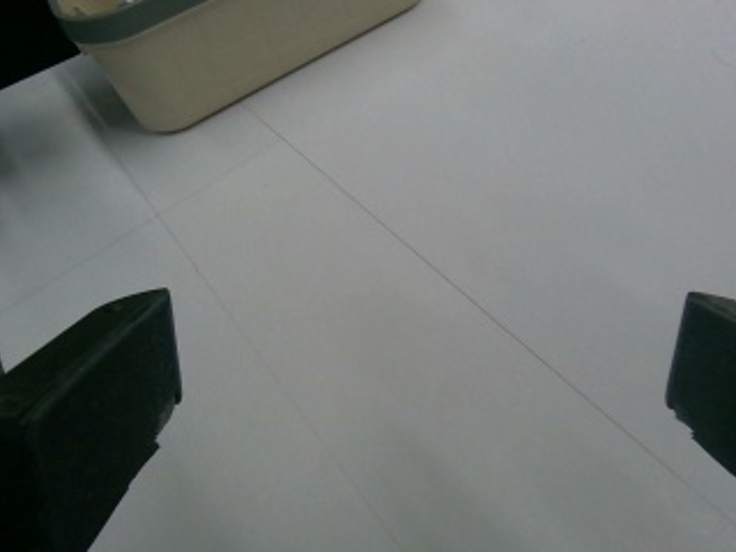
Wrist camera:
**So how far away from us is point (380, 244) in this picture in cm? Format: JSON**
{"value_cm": 26.3}

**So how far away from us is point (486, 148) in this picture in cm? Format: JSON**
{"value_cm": 29.1}

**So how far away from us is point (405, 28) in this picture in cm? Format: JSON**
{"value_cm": 37.9}

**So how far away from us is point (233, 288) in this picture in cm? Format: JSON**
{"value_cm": 26.2}

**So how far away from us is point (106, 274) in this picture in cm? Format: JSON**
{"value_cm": 28.3}

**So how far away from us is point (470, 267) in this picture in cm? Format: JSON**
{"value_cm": 24.5}

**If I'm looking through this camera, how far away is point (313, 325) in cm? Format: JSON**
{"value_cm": 24.1}

